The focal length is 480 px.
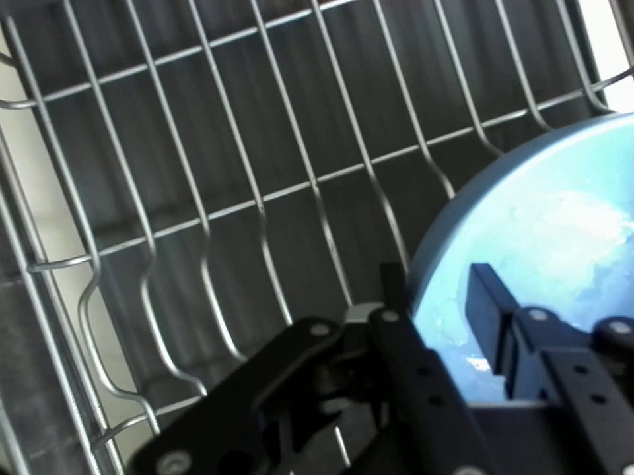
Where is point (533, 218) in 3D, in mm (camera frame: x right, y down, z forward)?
(85, -7, 186)

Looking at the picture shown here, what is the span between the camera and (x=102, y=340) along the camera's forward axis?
0.284 meters

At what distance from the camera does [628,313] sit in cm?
19.4

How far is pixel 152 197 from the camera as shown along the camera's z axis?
27.7 centimetres

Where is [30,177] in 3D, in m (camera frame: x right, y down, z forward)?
(-0.155, -0.033, 0.275)

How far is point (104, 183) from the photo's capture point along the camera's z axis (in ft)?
0.916

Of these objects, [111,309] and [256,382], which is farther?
[111,309]

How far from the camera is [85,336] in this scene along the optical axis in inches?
10.72

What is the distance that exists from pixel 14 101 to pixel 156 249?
0.110 metres

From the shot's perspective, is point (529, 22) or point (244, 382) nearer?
point (244, 382)

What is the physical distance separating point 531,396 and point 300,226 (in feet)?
0.579

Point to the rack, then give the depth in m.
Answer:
[347,173], 0.269 m

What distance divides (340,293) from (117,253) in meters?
0.126

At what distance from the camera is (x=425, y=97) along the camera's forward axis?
0.866 ft

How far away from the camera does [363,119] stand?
0.267m

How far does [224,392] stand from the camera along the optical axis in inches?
3.90

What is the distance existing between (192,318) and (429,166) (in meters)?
0.158

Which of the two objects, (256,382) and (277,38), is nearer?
(256,382)
